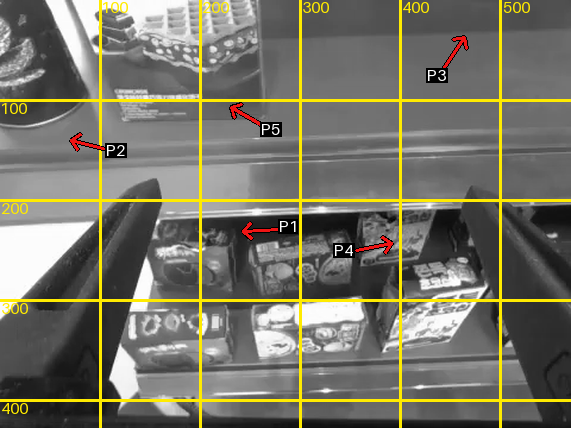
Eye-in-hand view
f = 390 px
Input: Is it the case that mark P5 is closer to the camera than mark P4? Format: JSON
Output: {"value": true}
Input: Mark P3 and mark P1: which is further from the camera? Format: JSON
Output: {"value": "mark P1"}
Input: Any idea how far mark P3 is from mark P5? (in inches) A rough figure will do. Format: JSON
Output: {"value_in": 8}
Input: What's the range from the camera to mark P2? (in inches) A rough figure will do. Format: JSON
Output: {"value_in": 10}
